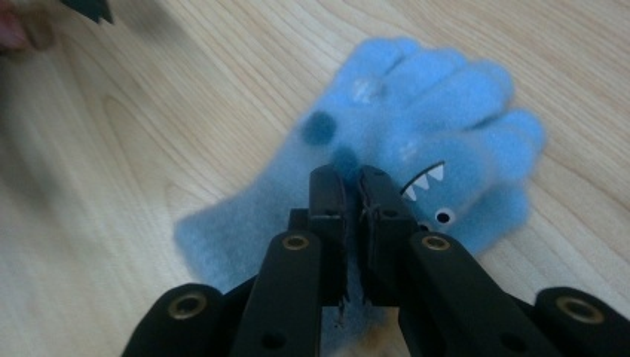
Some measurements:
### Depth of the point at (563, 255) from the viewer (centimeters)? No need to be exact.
11 cm

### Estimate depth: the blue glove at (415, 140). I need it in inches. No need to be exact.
4 in

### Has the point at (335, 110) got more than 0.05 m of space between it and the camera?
Yes

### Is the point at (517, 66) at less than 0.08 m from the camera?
No

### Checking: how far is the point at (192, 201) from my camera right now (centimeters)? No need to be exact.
14 cm

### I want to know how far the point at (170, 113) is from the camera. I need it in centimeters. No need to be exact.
15 cm

